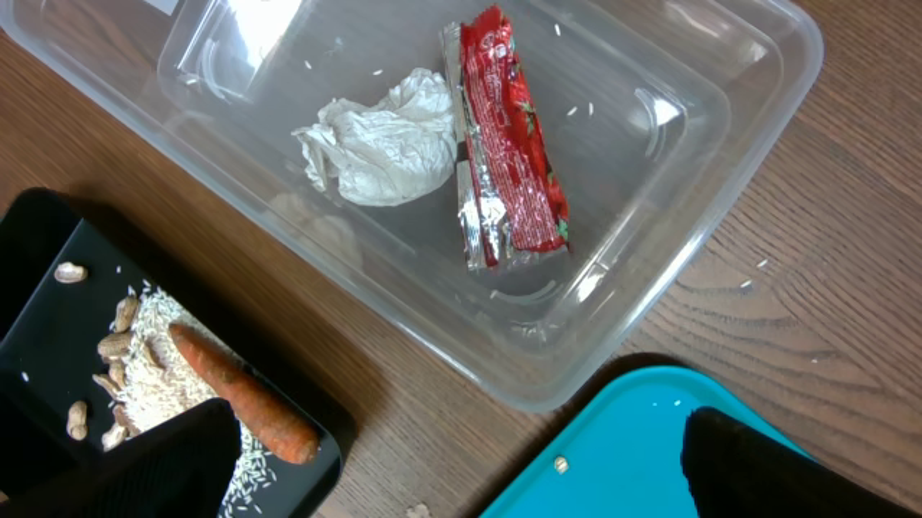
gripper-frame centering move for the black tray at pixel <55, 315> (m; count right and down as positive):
(-0.293, 0.111)
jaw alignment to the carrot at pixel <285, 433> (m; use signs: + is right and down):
(-0.108, 0.151)
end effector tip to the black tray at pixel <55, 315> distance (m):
0.378
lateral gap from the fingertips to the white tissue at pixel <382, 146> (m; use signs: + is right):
-0.042
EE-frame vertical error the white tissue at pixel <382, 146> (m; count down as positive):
-0.017
